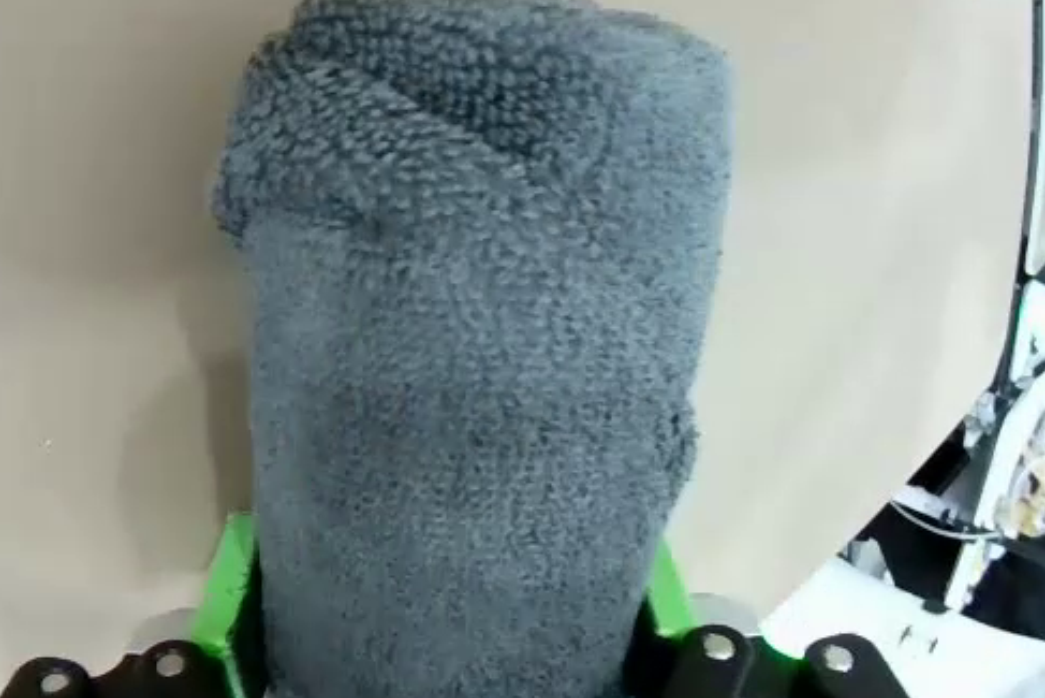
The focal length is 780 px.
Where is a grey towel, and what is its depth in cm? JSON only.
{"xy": [471, 190], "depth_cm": 8.5}
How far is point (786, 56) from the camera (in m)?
0.240
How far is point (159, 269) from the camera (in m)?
0.132
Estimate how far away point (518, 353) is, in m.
0.089
